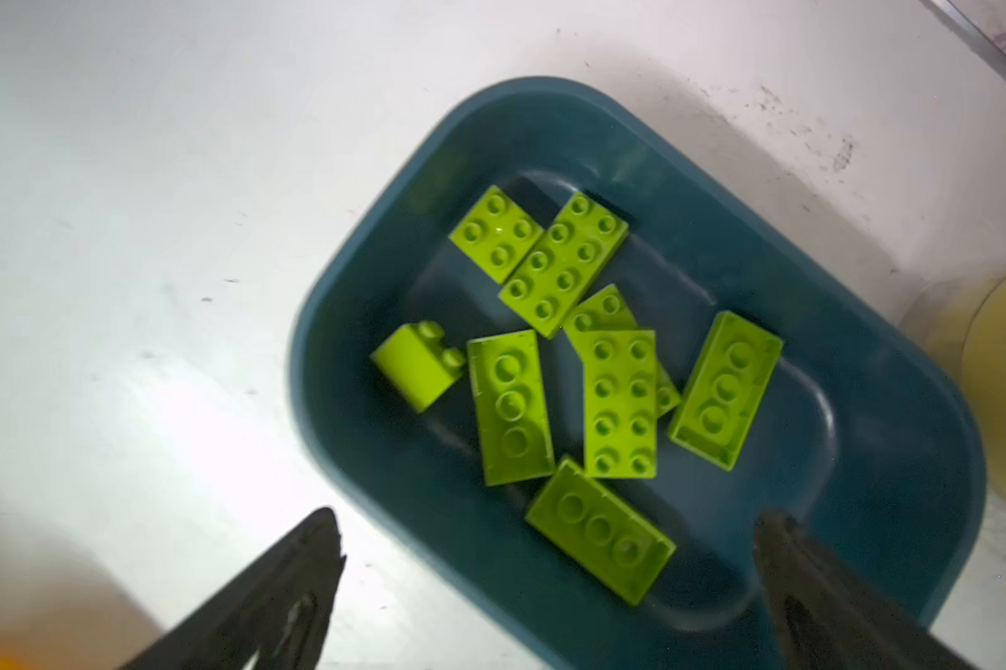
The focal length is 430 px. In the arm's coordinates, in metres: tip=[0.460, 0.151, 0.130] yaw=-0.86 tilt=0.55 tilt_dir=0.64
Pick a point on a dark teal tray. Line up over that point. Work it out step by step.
Dark teal tray: pixel (322, 318)
Where the gripper would land: (530, 420)
Gap right in the image ≈ -0.076 m
Gap up in the image ≈ 0.045 m
Image right, in the arm's axes = (cos(yaw), sin(yaw)) = (cos(-0.86), sin(-0.86)) = (0.652, -0.758)
Image up, in the arm's axes = (-sin(yaw), cos(yaw)) = (0.758, 0.652)
Move = gap right × image right + gap up × image up = -0.076 × (0.652, -0.758) + 0.045 × (0.758, 0.652) = (-0.015, 0.087) m
New position = tip + move = (0.460, 0.151) + (-0.015, 0.087) = (0.445, 0.238) m
Length of the move = √((-0.015)² + 0.087²) = 0.088 m
Already lined up (within 0.02 m)? 0.088 ≥ 0.02, so no
